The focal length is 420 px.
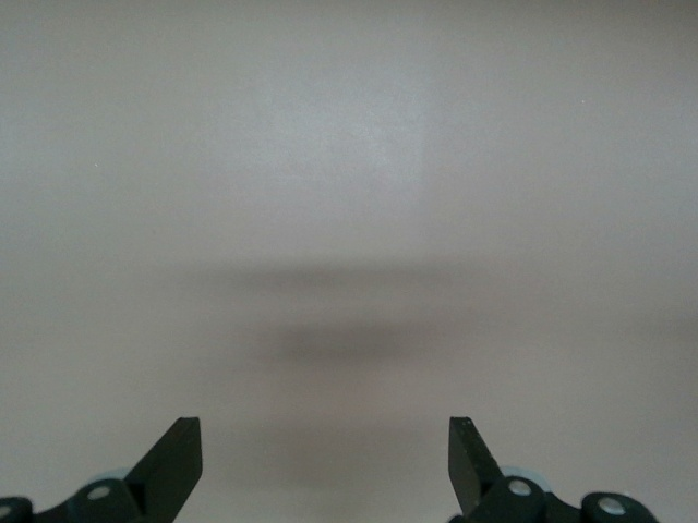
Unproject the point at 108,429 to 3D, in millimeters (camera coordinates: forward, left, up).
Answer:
(538, 313, -210)

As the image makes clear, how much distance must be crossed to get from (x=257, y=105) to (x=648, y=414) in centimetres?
62.2

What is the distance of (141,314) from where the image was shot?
0.514 metres

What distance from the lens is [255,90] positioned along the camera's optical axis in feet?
1.555

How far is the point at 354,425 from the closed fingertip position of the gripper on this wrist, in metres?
0.403

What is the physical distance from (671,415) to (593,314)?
17.8 centimetres

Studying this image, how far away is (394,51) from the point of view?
469 millimetres

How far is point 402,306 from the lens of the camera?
51.7 cm

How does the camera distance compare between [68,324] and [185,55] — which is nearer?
[185,55]

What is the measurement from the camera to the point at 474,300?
0.516 metres

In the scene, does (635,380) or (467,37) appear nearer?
(467,37)

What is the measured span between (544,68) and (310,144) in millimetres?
279

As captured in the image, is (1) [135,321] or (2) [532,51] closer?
(2) [532,51]

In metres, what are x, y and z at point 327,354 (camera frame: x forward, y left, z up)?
(0.525, 0.031, -0.110)

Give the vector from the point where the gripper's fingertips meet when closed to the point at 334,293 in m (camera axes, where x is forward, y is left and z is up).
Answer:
(0.349, 0.012, 0.029)

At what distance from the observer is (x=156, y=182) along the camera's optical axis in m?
0.489

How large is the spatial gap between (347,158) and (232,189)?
0.452 ft

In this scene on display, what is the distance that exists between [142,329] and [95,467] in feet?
0.664

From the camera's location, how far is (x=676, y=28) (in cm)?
46.7

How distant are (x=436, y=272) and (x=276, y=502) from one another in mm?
371

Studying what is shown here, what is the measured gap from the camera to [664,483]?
0.559 meters

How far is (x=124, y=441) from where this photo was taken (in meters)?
0.541

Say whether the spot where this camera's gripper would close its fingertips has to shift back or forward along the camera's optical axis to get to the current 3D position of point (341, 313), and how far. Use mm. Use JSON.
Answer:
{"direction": "forward", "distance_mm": 353}

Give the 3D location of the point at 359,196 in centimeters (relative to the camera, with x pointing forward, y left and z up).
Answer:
(49.5, -0.8, 8.1)

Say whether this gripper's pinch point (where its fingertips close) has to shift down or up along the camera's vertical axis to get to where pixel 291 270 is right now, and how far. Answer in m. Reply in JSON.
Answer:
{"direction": "up", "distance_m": 0.057}
